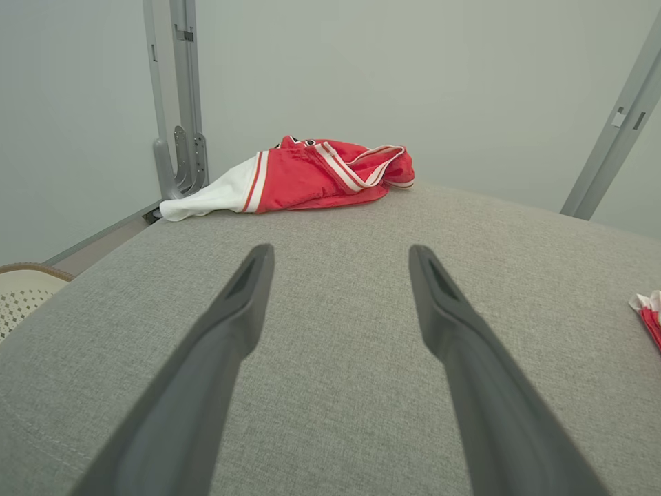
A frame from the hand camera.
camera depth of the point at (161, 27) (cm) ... 65.5
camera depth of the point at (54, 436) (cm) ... 17.7
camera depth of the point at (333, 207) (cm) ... 37.9
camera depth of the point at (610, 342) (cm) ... 26.6
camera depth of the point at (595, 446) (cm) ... 19.7
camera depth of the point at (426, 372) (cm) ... 22.4
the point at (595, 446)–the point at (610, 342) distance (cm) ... 10.5
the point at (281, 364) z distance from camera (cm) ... 22.0
